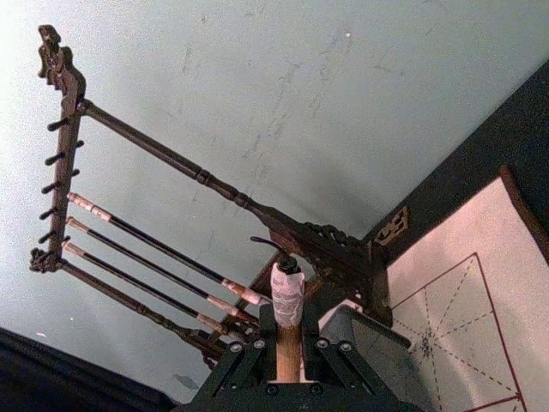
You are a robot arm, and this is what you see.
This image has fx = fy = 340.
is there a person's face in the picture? no, there isn't
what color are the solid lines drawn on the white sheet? the solid lines on the sheet are red.
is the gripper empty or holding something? the gripper is holding a wooden stick with a pale wrapped part.
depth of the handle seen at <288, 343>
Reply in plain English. Seen from the camera, the handle seen at <288, 343> lies at a depth of 6.3 inches.
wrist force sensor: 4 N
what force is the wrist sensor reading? 4 N
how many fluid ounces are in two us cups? 16 fluid ounces
